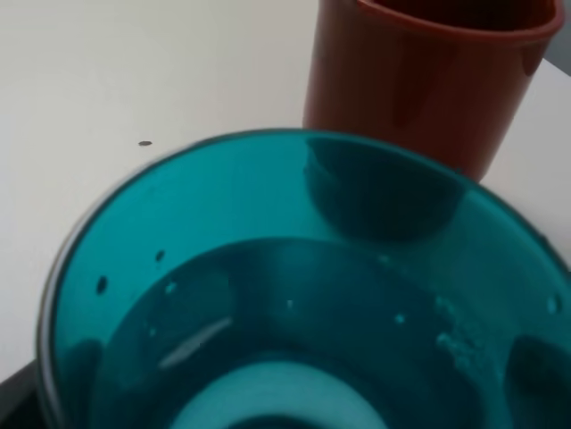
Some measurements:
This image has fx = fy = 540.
Prompt: whats the distance to the red cup at x=426, y=76 from the gripper fingers
Use mm. Reply in plain English.
Response: The gap from the gripper tips to the red cup at x=426, y=76 is around 93 millimeters.

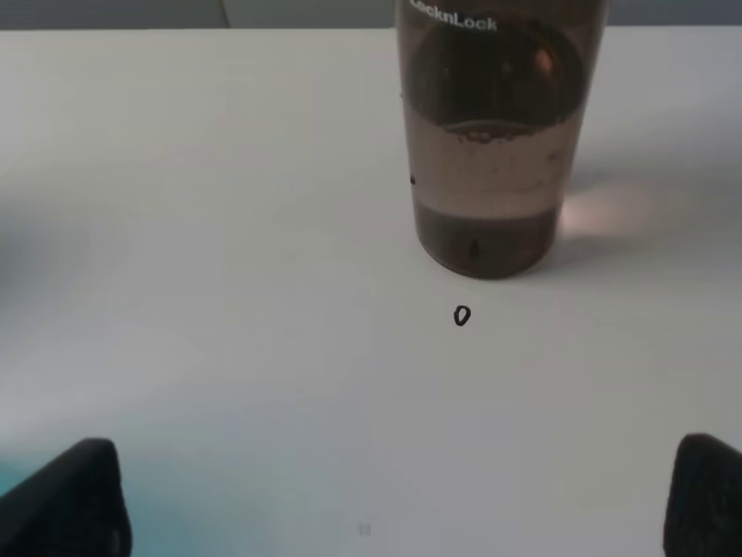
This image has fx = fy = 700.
Prompt: whats the distance to the cup at x=499, y=70 from the gripper fingers
Use mm. Reply in plain English.
Response: The gap from the gripper tips to the cup at x=499, y=70 is around 157 millimeters.

